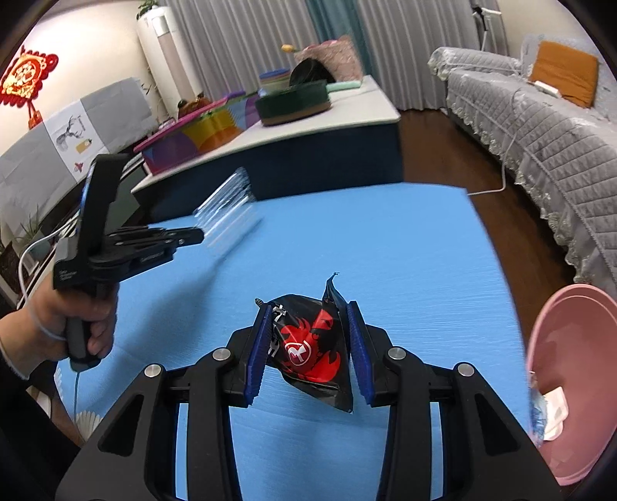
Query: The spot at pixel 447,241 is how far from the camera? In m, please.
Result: 0.224
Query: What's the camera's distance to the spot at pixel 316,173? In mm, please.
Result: 343
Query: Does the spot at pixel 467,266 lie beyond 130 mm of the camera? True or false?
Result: true
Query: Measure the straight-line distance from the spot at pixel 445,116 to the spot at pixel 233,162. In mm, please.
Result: 1904
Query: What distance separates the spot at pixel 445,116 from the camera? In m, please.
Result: 1.447
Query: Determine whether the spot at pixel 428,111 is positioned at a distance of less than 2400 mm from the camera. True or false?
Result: true
